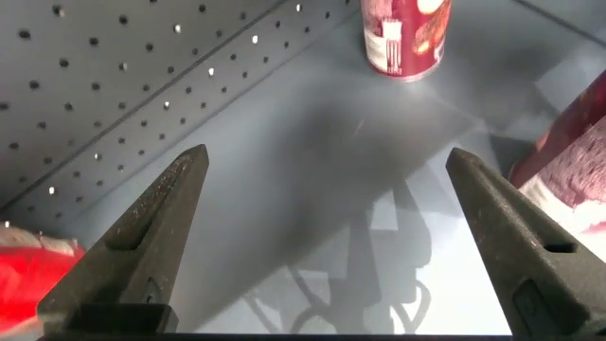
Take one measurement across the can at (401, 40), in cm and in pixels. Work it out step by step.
Actual span ≈ 6.1 cm
Edge pixels: (365, 40), (444, 40)
Span in pixels = 444 - 365 = 79 px
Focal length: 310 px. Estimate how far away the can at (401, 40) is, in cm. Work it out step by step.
Depth = focal length * actual span / span in pixels = 310 * 6.1 / 79 = 23.9 cm
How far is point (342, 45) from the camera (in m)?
0.301
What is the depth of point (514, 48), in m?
0.259
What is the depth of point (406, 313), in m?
0.200
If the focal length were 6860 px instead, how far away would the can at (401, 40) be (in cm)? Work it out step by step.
Depth = focal length * actual span / span in pixels = 6860 * 6.1 / 79 = 529.7 cm
